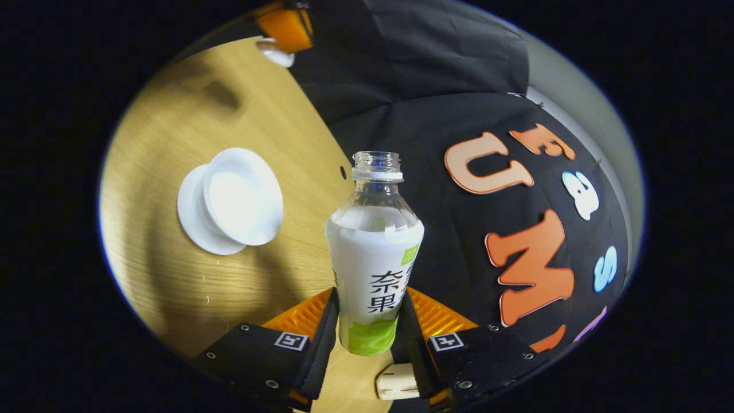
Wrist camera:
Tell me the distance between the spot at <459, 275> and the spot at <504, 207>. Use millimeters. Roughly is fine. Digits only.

271

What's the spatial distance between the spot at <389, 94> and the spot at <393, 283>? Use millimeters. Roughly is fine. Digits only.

896

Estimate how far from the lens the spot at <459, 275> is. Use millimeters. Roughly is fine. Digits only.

428

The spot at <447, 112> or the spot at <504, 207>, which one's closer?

spot at <504, 207>

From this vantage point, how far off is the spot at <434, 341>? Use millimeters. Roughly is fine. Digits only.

61

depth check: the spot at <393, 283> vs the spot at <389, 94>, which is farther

spot at <389, 94>

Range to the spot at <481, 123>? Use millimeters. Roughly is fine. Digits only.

601

